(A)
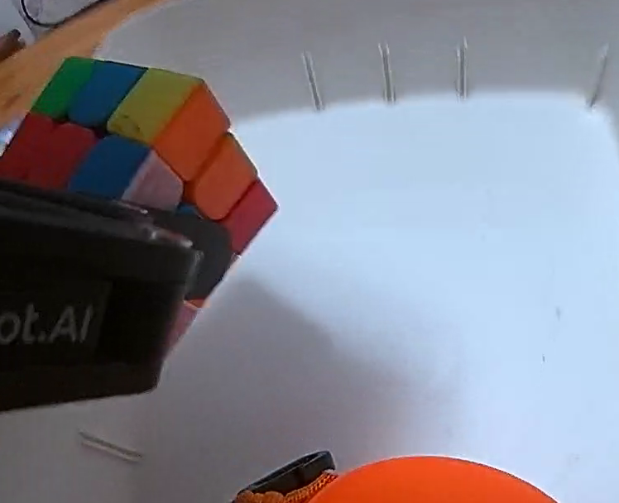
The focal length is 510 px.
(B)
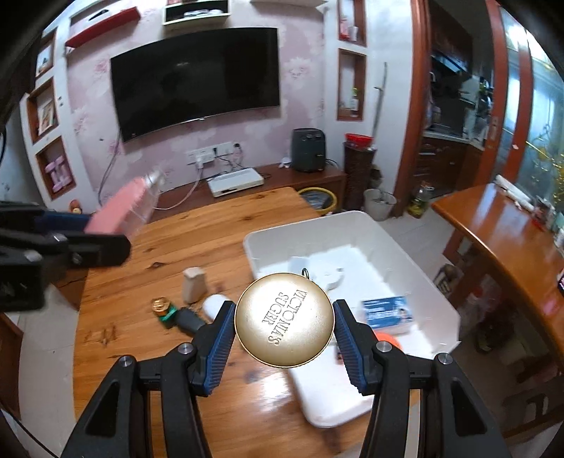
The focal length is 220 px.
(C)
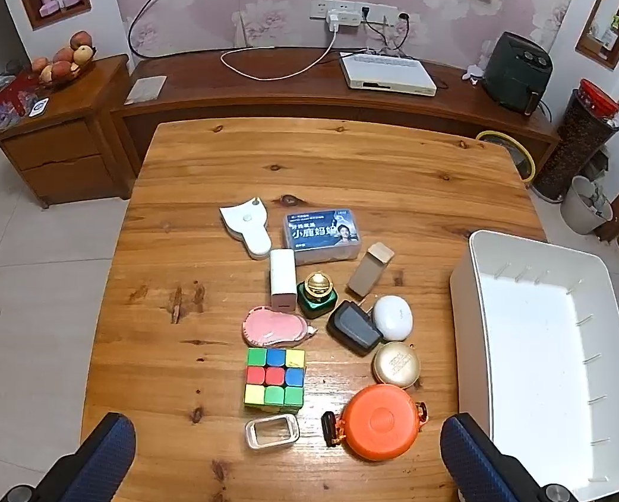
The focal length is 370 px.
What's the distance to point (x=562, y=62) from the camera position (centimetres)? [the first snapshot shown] Approximately 22.6 centimetres.
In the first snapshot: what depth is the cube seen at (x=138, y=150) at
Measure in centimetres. Approximately 10.3 centimetres.
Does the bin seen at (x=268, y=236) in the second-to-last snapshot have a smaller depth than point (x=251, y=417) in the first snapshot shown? No.
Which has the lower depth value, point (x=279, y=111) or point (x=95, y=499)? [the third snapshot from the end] Point (x=95, y=499).
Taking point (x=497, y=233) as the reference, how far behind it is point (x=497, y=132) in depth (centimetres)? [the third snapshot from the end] Approximately 3.3 centimetres.
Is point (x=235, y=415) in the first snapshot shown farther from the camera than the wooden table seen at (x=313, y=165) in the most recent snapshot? No.
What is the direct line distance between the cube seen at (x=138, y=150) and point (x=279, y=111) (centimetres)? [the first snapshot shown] Approximately 17.7 centimetres.
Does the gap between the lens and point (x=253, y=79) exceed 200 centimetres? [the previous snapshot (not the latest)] No.
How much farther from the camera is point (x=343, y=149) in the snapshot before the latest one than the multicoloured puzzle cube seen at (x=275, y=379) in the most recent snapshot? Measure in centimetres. 113.5 centimetres.
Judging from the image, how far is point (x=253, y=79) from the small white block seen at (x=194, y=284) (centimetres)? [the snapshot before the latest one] Approximately 134.4 centimetres.
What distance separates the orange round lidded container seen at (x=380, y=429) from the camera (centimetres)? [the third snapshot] Approximately 30.5 centimetres.
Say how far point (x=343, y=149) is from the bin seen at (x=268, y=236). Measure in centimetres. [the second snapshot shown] Approximately 136.8 centimetres.
